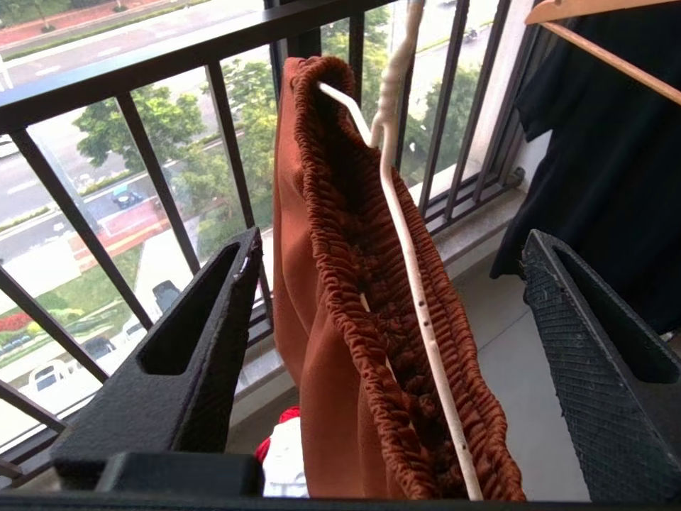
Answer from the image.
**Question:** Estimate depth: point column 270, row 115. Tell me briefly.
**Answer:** Looking through the camera, point column 270, row 115 is about 0.757 m away.

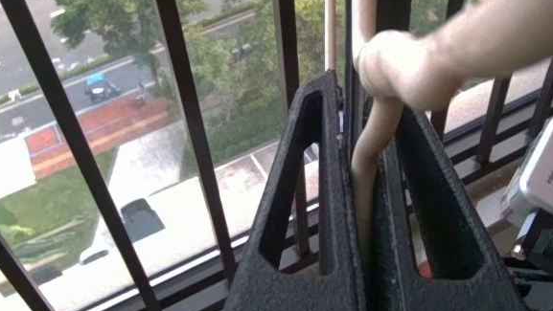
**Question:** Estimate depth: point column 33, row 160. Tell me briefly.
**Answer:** Looking through the camera, point column 33, row 160 is about 0.643 m away.

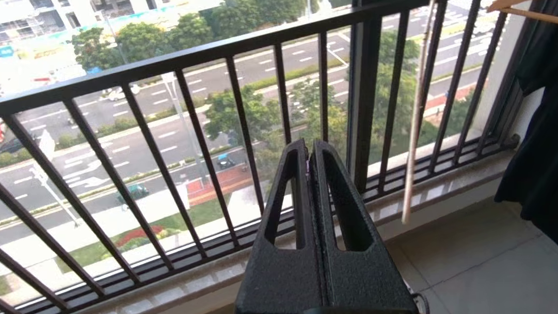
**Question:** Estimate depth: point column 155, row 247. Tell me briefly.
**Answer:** Looking through the camera, point column 155, row 247 is about 1.162 m away.

